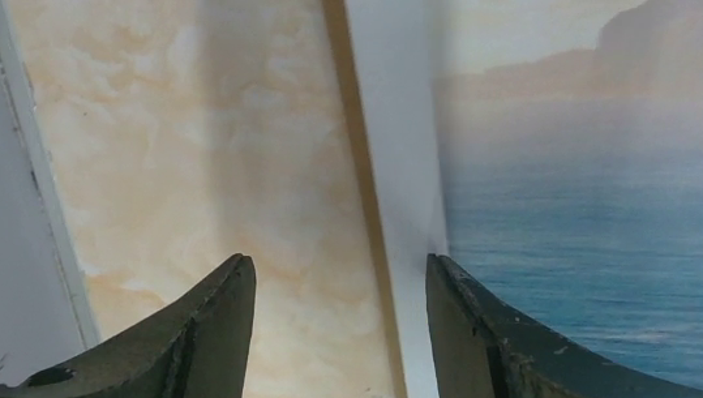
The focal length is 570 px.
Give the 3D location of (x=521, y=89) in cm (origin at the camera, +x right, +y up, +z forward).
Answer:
(3.8, 2.5, 12.9)

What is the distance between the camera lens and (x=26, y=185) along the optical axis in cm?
24.5

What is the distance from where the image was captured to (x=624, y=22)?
0.12m

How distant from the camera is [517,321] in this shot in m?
0.10

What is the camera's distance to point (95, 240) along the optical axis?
0.610ft

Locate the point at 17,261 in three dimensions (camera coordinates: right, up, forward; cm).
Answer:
(-14.6, -2.7, 24.1)

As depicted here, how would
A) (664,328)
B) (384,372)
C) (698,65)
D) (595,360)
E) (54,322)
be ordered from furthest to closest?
(54,322), (384,372), (664,328), (698,65), (595,360)

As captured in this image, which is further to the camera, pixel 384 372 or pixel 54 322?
pixel 54 322

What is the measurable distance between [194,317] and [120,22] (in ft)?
0.30

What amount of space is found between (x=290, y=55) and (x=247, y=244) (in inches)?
2.34

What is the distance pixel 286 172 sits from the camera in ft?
0.51

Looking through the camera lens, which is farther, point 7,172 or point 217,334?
point 7,172

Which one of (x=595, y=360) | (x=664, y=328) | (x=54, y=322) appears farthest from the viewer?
(x=54, y=322)

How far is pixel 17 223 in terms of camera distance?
0.24 meters

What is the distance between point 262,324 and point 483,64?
106 mm

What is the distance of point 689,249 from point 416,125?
7.0cm

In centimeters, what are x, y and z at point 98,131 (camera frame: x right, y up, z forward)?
(-7.6, 2.0, 16.6)

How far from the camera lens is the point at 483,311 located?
0.10m

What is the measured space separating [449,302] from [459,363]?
1.4 cm

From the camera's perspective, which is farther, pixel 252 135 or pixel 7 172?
pixel 7 172

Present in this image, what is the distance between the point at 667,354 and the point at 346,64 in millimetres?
110

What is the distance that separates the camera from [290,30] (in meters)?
0.14

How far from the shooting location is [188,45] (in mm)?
147
